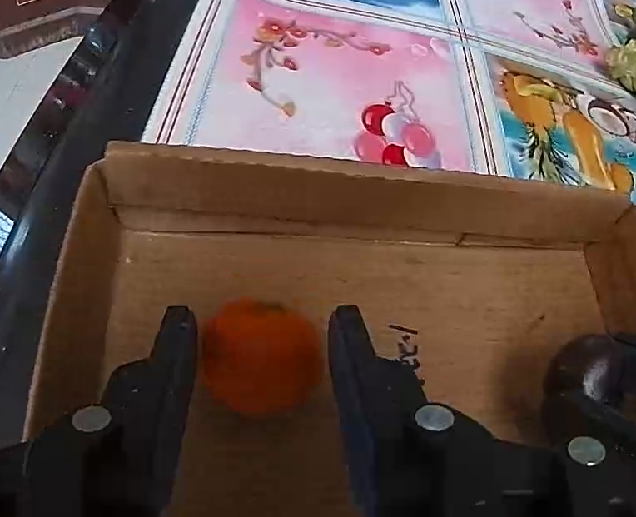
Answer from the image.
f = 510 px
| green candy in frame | no |
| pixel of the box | x=355, y=201 |
